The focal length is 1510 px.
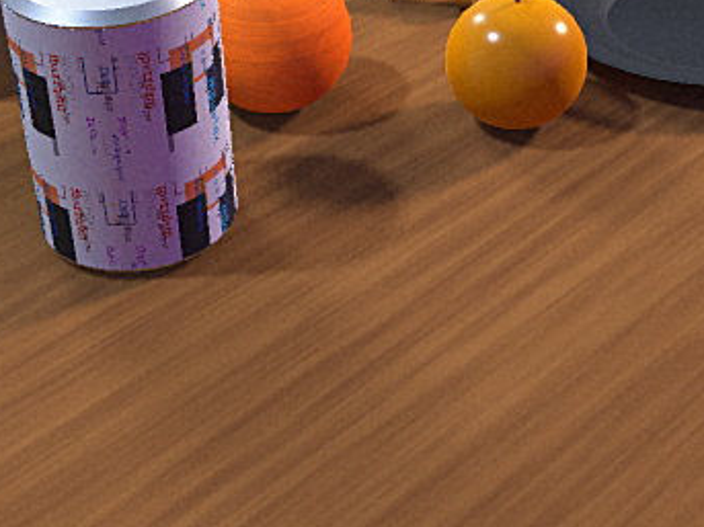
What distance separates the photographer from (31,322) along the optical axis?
0.545 meters

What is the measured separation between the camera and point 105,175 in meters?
0.534

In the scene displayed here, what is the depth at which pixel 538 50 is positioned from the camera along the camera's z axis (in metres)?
0.597

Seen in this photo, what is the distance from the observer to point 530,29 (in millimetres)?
598

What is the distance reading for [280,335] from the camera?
0.534 m

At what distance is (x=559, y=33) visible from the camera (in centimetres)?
60.2
